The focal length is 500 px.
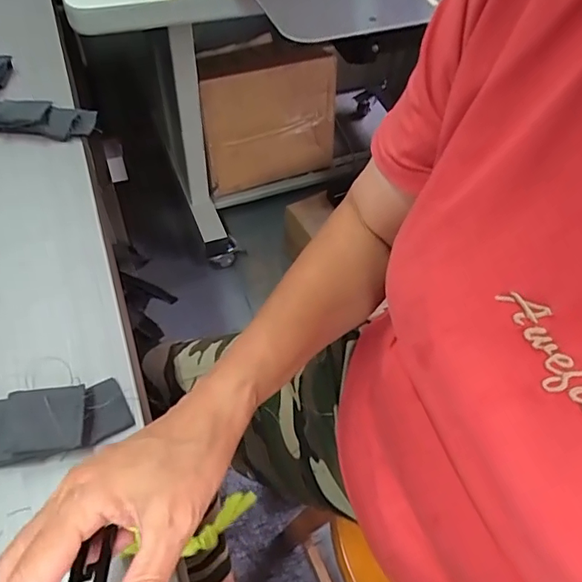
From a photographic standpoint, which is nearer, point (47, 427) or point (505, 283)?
point (505, 283)

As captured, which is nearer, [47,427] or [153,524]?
[153,524]

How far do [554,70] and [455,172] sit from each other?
0.060 m

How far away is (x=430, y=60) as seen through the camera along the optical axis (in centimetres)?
27.3

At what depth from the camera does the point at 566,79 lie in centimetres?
20.3

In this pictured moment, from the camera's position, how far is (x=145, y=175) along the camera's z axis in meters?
1.354

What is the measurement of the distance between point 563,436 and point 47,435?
32.0cm

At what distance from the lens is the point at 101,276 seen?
46.2cm

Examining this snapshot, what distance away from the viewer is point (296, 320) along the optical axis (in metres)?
0.331

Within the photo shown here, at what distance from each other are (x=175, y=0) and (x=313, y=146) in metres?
0.665

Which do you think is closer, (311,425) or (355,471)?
(355,471)

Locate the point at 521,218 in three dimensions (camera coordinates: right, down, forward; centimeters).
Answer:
(10.5, -3.3, 22.7)

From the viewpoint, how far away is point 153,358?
57.7 centimetres

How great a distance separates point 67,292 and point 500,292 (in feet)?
1.240

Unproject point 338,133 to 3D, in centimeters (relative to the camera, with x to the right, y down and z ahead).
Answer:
(12.9, -42.5, 133.6)

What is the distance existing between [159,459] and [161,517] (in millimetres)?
25

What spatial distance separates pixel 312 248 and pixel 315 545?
721 millimetres

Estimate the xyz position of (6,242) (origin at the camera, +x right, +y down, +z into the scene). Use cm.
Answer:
(-26.9, -4.6, 47.0)

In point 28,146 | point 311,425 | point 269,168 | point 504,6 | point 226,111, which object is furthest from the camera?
point 269,168

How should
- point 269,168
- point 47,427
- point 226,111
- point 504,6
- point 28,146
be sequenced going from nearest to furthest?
point 504,6 < point 47,427 < point 28,146 < point 226,111 < point 269,168

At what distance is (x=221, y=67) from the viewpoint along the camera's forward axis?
45.93 inches

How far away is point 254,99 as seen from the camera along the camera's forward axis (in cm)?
114.5

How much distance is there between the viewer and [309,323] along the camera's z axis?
1.099ft
